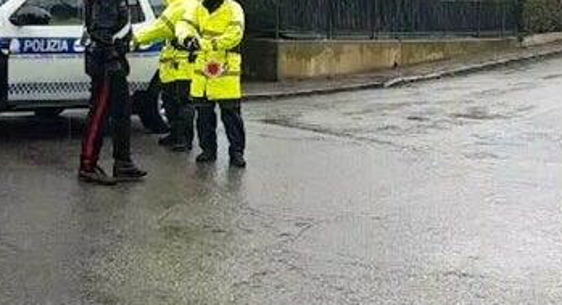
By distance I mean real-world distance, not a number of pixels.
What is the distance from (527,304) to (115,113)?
431cm

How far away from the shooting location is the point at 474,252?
860 centimetres

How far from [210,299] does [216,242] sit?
1422mm

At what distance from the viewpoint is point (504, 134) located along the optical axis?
15.5 meters

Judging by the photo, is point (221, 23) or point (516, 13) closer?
point (221, 23)

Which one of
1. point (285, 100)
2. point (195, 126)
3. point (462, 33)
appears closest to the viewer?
point (195, 126)

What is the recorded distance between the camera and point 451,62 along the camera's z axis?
27267mm

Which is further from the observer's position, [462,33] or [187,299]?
[462,33]

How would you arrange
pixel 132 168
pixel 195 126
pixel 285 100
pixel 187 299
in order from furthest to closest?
pixel 285 100, pixel 195 126, pixel 132 168, pixel 187 299

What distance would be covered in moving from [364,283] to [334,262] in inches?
20.8

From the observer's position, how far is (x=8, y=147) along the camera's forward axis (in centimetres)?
1189

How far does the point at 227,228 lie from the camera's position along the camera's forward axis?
8.93 m

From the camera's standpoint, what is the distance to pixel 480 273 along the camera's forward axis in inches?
315

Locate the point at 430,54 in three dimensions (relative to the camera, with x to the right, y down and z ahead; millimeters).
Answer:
(3224, -2118, 27220)

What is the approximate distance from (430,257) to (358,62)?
605 inches

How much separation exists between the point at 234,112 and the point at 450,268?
13.3ft

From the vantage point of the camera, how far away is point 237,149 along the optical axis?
1162cm

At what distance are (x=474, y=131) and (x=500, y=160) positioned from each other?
8.12 feet

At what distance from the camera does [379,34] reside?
976 inches

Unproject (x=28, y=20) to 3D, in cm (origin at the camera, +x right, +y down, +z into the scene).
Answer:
(-230, -121, 1177)

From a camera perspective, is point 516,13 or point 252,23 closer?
point 252,23

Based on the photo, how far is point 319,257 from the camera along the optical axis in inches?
322

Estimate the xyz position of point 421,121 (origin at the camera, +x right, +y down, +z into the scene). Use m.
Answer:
(1.82, -0.40, 16.41)
